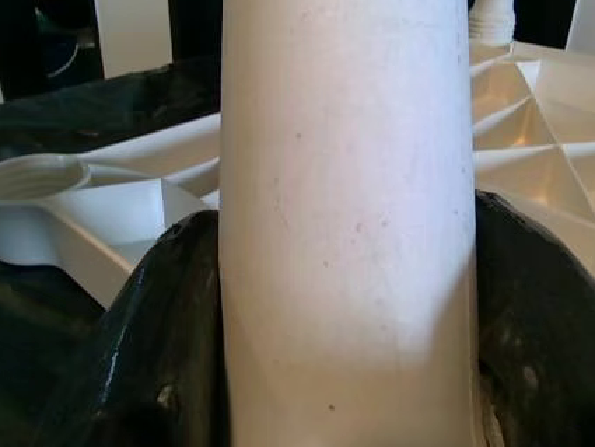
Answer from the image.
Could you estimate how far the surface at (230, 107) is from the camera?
3.0 inches

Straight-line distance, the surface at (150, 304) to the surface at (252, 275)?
0.5 inches

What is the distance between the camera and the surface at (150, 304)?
2.7 inches

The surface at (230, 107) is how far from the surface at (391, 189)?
1.0 inches

